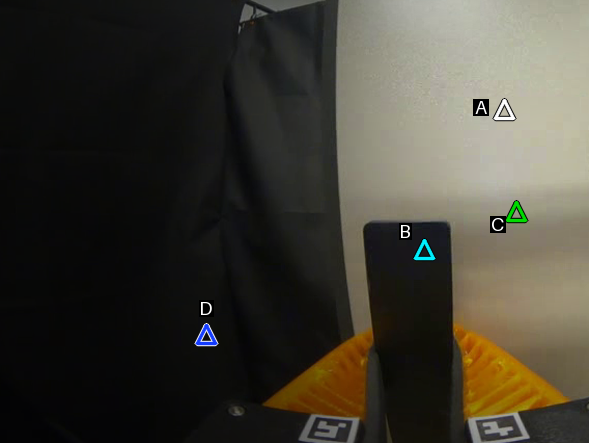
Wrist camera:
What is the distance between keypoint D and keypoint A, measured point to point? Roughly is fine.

106cm

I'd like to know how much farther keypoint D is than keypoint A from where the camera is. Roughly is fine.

88cm

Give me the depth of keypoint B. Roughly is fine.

11cm

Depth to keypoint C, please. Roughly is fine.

12cm

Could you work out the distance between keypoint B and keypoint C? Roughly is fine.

5cm

